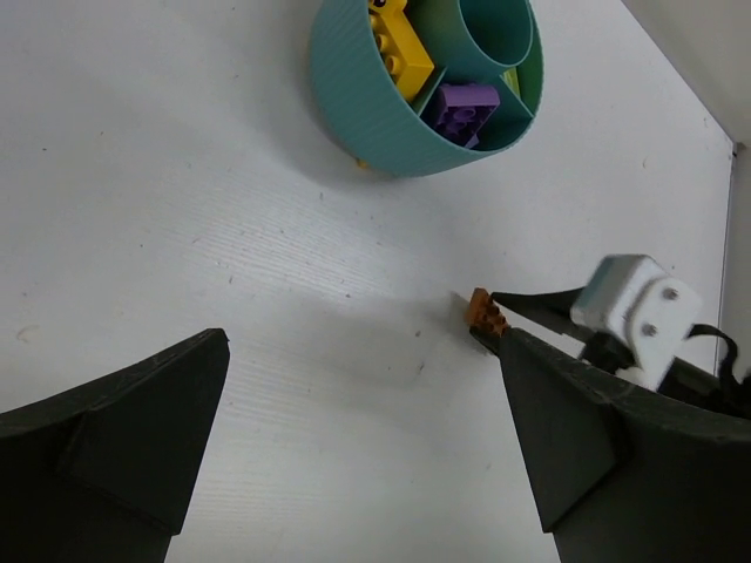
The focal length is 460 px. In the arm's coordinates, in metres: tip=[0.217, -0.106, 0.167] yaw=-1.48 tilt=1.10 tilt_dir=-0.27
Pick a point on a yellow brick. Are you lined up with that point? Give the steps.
Yellow brick: pixel (407, 61)
Spot straight below the gripper: (222, 336)
Gap right in the picture ≈ 0.063 m
Gap up in the picture ≈ 0.145 m
Picture right, in the arm's axes = (cos(yaw), sin(yaw)) = (cos(-1.48), sin(-1.48)) = (0.091, -0.996)
Picture up, in the arm's axes = (-sin(yaw), cos(yaw)) = (0.996, 0.091)
Move = gap right · picture right + gap up · picture up = 0.063 · (0.091, -0.996) + 0.145 · (0.996, 0.091) = (0.150, -0.050) m
New position = tip + move = (0.217, -0.106) + (0.150, -0.050) = (0.367, -0.156) m
Distance to move = √(0.150² + (-0.050)²) = 0.158 m
Lined up (within 0.02 m)? 0.158 ≥ 0.02, so no
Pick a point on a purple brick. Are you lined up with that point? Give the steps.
Purple brick: pixel (458, 112)
Spot straight below the gripper: (222, 336)
Gap right in the picture ≈ 0.102 m
Gap up in the picture ≈ 0.129 m
Picture right, in the arm's axes = (cos(yaw), sin(yaw)) = (cos(-1.48), sin(-1.48)) = (0.091, -0.996)
Picture up, in the arm's axes = (-sin(yaw), cos(yaw)) = (0.996, 0.091)
Move = gap right · picture right + gap up · picture up = 0.102 · (0.091, -0.996) + 0.129 · (0.996, 0.091) = (0.138, -0.090) m
New position = tip + move = (0.217, -0.106) + (0.138, -0.090) = (0.355, -0.196) m
Distance to move = √(0.138² + (-0.090)²) = 0.165 m
Lined up (within 0.02 m)? 0.165 ≥ 0.02, so no
